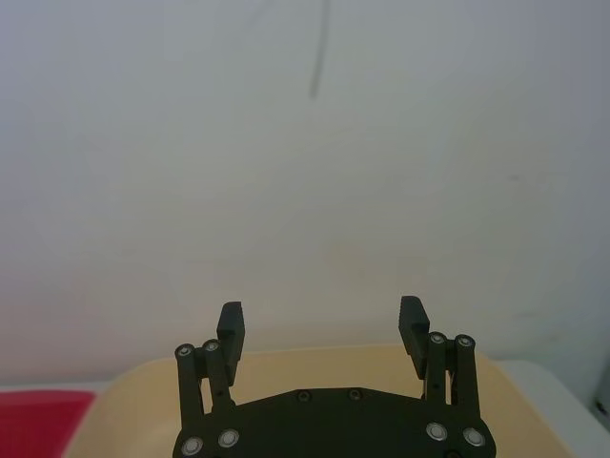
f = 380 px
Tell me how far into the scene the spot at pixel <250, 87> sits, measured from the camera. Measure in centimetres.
33.6
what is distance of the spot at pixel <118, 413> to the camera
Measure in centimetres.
32.2
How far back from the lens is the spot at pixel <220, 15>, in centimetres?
31.2
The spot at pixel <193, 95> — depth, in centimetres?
33.4
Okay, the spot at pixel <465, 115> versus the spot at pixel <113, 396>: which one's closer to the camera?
spot at pixel <113, 396>
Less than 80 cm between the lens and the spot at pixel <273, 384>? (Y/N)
Y
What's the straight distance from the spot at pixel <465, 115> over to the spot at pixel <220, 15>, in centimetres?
24.3
